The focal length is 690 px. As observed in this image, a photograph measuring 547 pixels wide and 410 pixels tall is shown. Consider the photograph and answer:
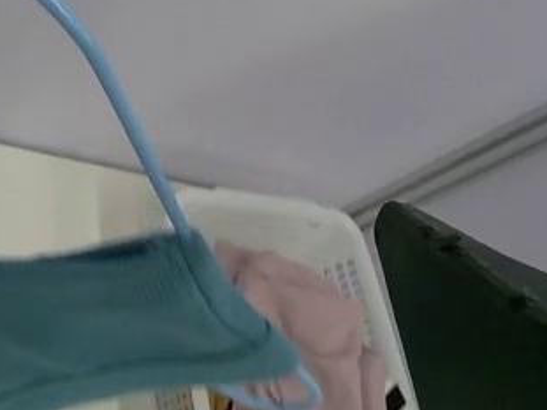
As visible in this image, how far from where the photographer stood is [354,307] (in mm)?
594

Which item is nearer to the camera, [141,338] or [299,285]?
[141,338]

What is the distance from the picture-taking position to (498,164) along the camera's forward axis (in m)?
0.815

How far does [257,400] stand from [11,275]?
35.4 centimetres

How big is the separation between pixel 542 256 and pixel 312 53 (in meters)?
0.361

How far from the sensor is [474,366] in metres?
0.114

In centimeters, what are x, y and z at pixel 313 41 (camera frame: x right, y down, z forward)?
(3.3, -13.7, 57.1)

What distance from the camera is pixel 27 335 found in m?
0.230

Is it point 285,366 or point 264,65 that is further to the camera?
point 264,65

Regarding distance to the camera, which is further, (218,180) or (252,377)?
(218,180)

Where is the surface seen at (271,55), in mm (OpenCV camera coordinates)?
(-2, -127, 577)

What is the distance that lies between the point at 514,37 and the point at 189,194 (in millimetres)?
323

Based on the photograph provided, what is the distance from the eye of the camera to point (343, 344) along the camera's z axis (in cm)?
57.7

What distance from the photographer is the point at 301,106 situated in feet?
2.191

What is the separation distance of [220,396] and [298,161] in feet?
1.015

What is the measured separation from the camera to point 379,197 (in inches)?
35.52

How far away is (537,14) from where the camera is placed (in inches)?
23.59
